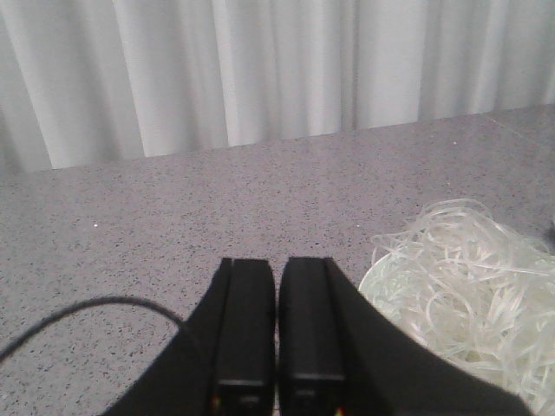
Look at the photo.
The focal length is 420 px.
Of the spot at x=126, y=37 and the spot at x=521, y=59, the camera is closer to the spot at x=126, y=37.
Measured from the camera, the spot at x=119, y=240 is 45.5 cm away.
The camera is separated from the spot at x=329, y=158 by 60.6 cm.
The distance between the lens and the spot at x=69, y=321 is 35.5 cm.
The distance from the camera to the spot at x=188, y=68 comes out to 64.4 cm.
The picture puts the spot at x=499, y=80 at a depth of 69.9 cm.
